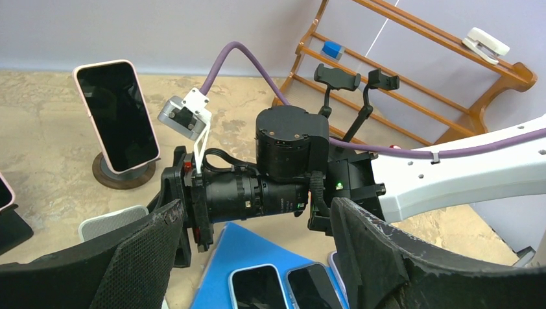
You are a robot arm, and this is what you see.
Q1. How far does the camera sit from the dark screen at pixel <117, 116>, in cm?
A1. 38.4

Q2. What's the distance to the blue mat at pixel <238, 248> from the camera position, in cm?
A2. 42.0

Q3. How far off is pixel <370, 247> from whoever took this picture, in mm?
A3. 101

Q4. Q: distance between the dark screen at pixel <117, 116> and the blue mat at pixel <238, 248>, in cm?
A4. 25.6

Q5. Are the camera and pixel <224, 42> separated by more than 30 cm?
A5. Yes

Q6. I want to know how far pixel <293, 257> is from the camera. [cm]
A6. 45.1

